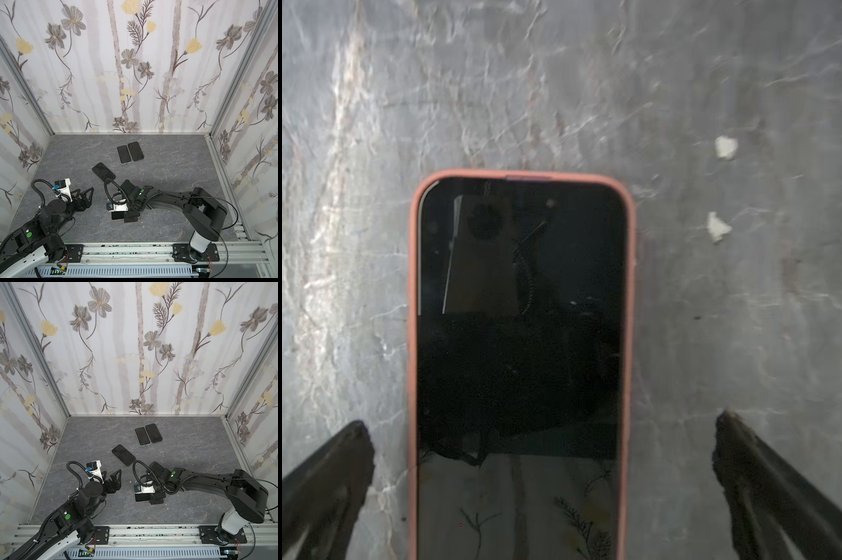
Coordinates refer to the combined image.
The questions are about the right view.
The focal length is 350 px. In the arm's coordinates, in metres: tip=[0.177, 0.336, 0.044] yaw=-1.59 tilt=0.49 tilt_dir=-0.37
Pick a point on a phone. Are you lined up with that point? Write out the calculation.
Phone: at (520, 321)
Spot straight below the gripper: (521, 393)
Gap right in the picture ≈ 0.000 m
Gap up in the picture ≈ 0.025 m
Picture right, in the arm's axes = (cos(yaw), sin(yaw)) = (cos(-1.59), sin(-1.59)) = (-0.019, -1.000)
Picture up, in the arm's axes = (-sin(yaw), cos(yaw)) = (1.000, -0.019)
Move = gap right × picture right + gap up × picture up = 0.000 × (-0.019, -1.000) + 0.025 × (1.000, -0.019) = (0.025, 0.000) m
Target = tip + move = (0.177, 0.336) + (0.025, 0.000) = (0.202, 0.336) m
Distance to move = √(0.025² + 0.000²) = 0.025 m
Lined up (within 0.02 m)? 0.025 ≥ 0.02, so no
